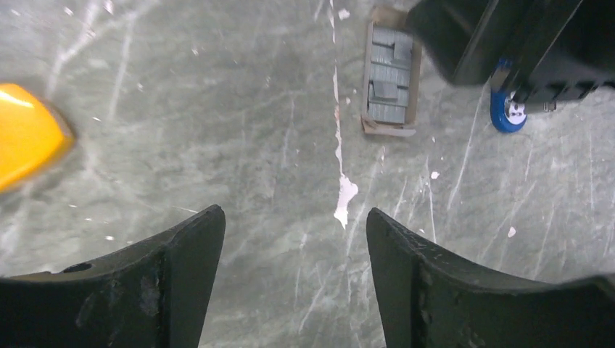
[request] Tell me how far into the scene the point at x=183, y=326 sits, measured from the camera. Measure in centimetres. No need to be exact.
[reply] 10 centimetres
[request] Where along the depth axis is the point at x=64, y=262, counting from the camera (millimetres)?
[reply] 173 millimetres
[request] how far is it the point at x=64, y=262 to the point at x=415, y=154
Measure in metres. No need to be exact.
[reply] 0.24 metres
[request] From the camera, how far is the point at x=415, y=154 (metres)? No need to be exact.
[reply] 0.25 metres
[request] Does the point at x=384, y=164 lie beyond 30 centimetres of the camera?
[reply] No
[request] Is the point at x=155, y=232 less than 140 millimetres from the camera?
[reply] No
